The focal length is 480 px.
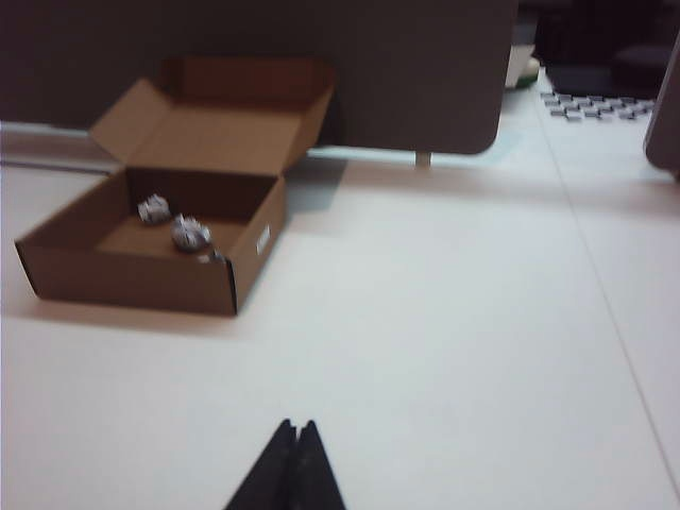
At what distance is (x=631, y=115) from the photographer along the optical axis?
0.95 m

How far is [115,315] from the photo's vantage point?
449 mm

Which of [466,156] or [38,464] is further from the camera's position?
[466,156]

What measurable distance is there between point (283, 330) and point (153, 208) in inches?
10.13

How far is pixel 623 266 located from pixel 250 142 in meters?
0.46

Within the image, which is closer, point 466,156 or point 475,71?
point 475,71

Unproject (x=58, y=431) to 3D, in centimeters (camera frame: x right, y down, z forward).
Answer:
(-20.2, 12.6, 34.2)

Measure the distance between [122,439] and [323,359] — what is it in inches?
6.13

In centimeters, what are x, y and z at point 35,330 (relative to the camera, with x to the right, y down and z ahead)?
(-27.5, 6.9, 43.0)

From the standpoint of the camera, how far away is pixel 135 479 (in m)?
0.31

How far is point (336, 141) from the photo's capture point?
74.9 centimetres

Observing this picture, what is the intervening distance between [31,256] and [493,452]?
0.42 meters

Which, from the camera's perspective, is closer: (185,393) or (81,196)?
(185,393)

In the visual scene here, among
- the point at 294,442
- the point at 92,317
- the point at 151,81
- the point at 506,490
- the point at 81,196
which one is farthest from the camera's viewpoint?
the point at 151,81

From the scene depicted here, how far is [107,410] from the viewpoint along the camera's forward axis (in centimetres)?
35.7

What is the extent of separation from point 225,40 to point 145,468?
1.934 feet

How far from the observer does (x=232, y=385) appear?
37.8 centimetres

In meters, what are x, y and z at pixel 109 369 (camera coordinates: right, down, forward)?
(-0.191, 0.093, 0.392)

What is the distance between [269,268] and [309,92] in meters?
0.30

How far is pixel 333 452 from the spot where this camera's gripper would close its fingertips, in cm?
25.3

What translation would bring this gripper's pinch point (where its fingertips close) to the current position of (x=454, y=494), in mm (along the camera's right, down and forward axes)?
(77, 114, 209)

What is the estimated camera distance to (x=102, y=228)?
0.56 metres

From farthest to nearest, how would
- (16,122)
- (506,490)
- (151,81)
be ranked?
(16,122) → (151,81) → (506,490)

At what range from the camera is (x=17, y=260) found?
525mm

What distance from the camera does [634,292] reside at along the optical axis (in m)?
0.48

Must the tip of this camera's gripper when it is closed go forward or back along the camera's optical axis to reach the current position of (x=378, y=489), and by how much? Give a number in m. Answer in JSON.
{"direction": "forward", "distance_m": 0.211}

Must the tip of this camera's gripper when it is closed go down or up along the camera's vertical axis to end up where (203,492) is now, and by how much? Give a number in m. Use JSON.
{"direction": "down", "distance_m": 0.113}
